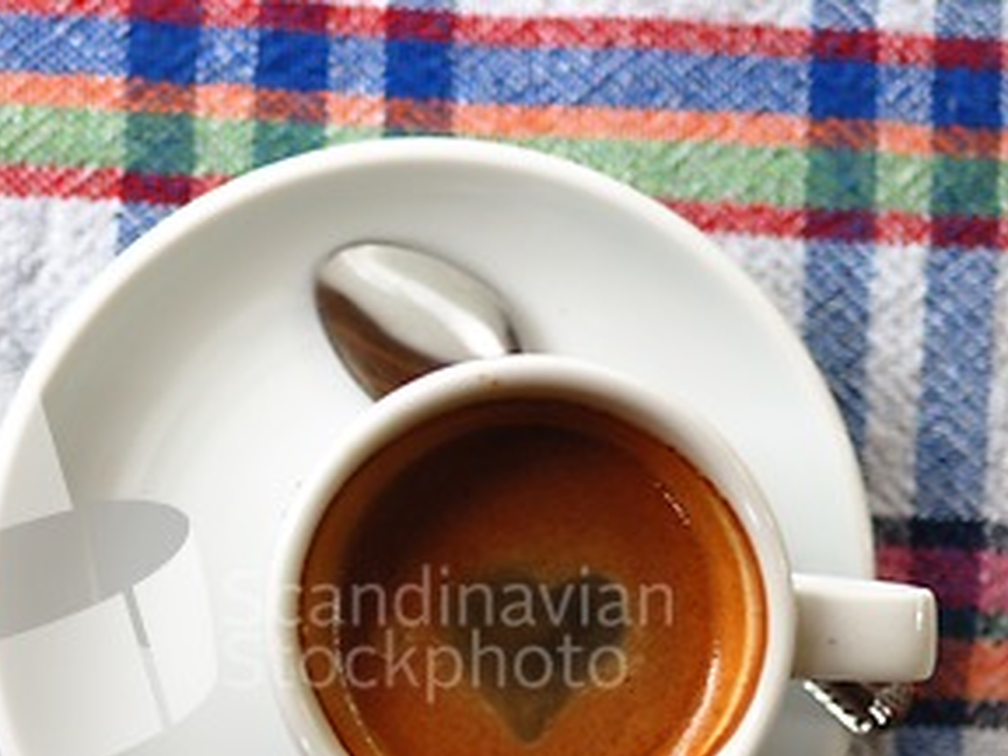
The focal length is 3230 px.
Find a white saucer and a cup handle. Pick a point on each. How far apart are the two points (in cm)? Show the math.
White saucer: at (236, 456), depth: about 42.9 cm
Cup handle: at (862, 631), depth: about 39.8 cm
Difference in the image plane: about 8.0 cm
Depth difference = 42.9 - 39.8 = 3.1 cm
Total distance = sqrt(difference in the image plane^2 + depth difference^2) = sqrt(8.0^2 + 3.1^2) = 8.6 cm
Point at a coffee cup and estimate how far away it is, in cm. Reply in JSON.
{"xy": [551, 617], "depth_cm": 42.2}
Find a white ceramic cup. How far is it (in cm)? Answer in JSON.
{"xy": [789, 649], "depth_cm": 39.7}
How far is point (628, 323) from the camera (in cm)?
42.5
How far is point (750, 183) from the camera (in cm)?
46.2
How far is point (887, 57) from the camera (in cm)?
46.4
